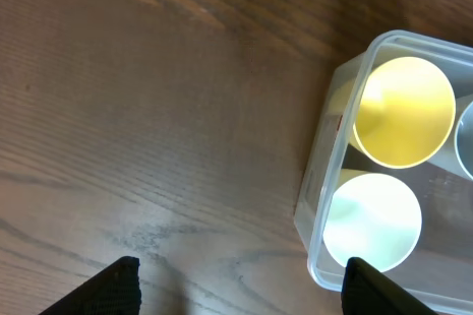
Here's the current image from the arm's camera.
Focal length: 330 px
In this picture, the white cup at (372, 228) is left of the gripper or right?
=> right
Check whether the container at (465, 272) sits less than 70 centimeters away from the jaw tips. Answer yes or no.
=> yes
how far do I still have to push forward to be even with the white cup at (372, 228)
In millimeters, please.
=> 127
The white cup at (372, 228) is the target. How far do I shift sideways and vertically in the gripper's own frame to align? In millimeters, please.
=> 102 right / 83 down
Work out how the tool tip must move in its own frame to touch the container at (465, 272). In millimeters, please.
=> 247 right / 195 down / 193 forward
